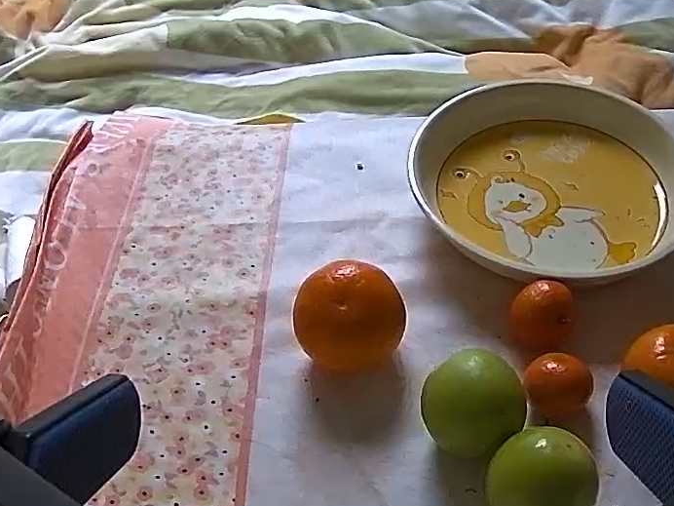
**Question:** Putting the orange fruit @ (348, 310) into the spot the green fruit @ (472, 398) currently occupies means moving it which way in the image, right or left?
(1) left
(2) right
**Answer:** (2) right

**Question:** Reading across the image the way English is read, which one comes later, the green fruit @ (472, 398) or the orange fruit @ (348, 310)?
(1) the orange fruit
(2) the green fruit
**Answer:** (2) the green fruit

